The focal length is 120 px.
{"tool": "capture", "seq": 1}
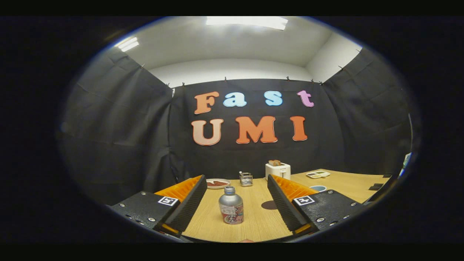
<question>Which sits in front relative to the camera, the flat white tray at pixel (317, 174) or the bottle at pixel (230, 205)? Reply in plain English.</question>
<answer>Pretty sure it's the bottle.</answer>
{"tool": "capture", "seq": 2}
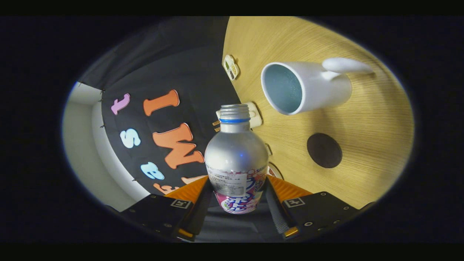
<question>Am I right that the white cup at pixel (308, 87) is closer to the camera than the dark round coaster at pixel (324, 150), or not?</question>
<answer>Yes.</answer>
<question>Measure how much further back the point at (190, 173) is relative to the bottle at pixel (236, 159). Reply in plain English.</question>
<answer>The point at (190, 173) sits 29.9 inches further back.</answer>
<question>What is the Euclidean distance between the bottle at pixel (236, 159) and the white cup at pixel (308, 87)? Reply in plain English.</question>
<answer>About 3.9 inches apart.</answer>
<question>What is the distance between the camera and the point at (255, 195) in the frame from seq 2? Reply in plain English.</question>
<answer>Approximately 4.2 inches.</answer>
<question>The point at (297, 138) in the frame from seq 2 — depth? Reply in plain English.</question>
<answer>Maybe 10.6 inches.</answer>
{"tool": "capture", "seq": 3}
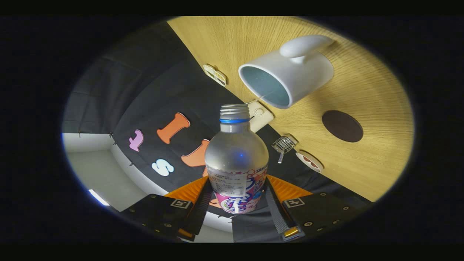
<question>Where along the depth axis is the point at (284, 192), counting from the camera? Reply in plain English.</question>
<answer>It's about 3.5 inches away.</answer>
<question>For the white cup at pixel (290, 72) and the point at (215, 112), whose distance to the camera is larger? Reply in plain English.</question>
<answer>The point at (215, 112), I'd say.</answer>
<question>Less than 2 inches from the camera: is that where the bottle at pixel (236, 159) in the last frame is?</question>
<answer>No.</answer>
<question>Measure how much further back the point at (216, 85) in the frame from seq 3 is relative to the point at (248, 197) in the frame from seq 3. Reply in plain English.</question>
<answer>By about 24.0 inches.</answer>
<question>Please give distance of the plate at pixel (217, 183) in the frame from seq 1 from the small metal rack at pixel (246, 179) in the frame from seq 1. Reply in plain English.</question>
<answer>7.7 inches</answer>
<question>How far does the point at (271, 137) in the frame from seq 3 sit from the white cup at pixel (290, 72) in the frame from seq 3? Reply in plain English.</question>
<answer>approx 29.8 inches</answer>
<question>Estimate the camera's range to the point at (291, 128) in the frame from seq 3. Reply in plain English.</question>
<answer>Approximately 15.8 inches.</answer>
